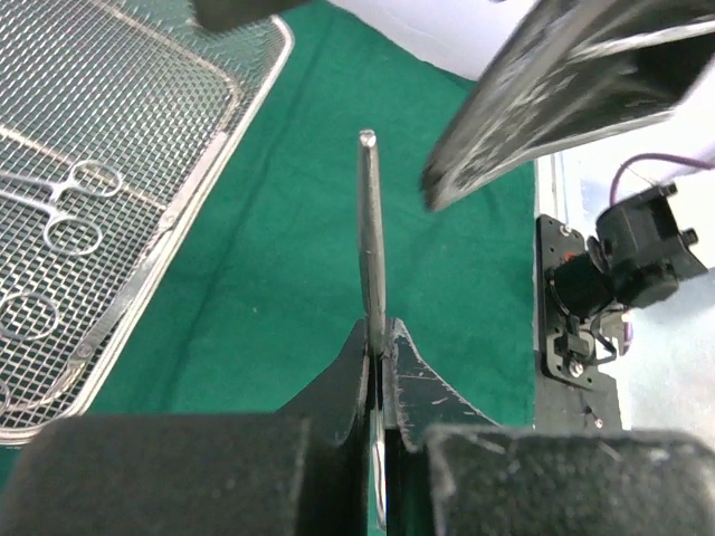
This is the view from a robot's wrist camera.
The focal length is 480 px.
Question: I want to know how far the point at (604, 326) is from the camera.
A) 36.3 inches
B) 20.2 inches
Answer: B

Question: Estimate the distance between the camera and the point at (186, 334).
A) 12.5 inches
B) 5.9 inches
Answer: A

Question: What's the depth to the point at (436, 208)?
A) 3.6 inches
B) 1.2 inches
C) 2.1 inches
D) 0.7 inches
Answer: A

Question: I want to know how far the point at (129, 278) is from the camera.
A) 38.9 inches
B) 7.0 inches
C) 21.9 inches
D) 12.4 inches
Answer: D

Question: So how far away from us is the point at (64, 135) in this picture?
A) 13.3 inches
B) 6.1 inches
Answer: A

Question: Can you tell how far the point at (206, 362) is from the camera?
A) 12.4 inches
B) 6.8 inches
C) 3.7 inches
D) 2.0 inches
Answer: A

Question: Give me the depth of the point at (486, 269).
A) 31.7 inches
B) 11.0 inches
C) 18.7 inches
D) 53.7 inches
Answer: C

Question: I'm wondering how far the point at (604, 326) is from the point at (206, 362).
A) 16.4 inches
B) 7.8 inches
C) 1.7 inches
D) 3.7 inches
Answer: A

